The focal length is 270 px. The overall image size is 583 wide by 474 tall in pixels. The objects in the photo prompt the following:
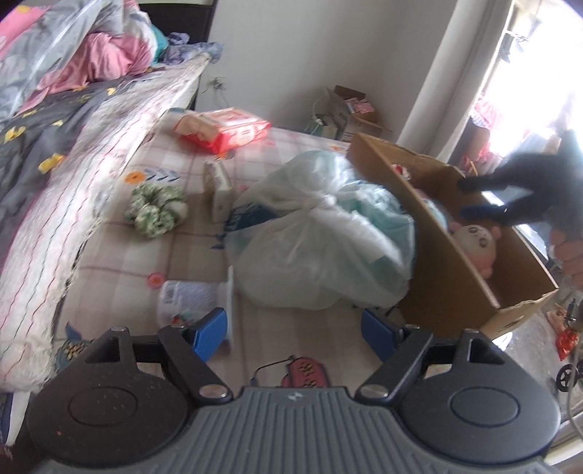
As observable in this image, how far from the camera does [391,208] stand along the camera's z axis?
30.0 centimetres

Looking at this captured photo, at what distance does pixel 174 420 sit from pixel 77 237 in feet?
0.791

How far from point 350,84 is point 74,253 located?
85.71 inches

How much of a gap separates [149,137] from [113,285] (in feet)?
1.161

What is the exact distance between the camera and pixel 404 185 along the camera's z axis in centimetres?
32.5

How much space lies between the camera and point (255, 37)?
1440 millimetres

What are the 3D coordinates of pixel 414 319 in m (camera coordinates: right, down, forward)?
(0.145, 0.087, 0.300)

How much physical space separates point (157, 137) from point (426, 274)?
51.9 centimetres

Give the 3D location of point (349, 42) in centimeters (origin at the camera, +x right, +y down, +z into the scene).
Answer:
(40.6, -152.6, 156.2)

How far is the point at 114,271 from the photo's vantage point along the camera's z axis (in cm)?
23.9

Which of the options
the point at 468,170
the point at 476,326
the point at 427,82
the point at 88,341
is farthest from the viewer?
the point at 468,170

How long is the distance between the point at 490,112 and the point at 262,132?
2.696 meters

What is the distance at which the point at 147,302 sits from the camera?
0.233 metres

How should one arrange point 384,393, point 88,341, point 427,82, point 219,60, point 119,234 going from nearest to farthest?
1. point 384,393
2. point 88,341
3. point 119,234
4. point 427,82
5. point 219,60

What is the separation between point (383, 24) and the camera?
145.2 centimetres

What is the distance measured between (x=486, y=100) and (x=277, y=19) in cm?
213.3

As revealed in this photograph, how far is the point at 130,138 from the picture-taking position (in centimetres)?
35.0

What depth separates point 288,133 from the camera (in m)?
0.668

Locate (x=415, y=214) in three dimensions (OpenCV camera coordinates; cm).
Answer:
(14.7, -4.1, 30.6)

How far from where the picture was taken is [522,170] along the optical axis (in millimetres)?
185

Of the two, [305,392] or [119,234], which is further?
[119,234]

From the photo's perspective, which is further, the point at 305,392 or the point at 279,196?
the point at 279,196

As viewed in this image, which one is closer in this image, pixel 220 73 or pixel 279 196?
pixel 279 196
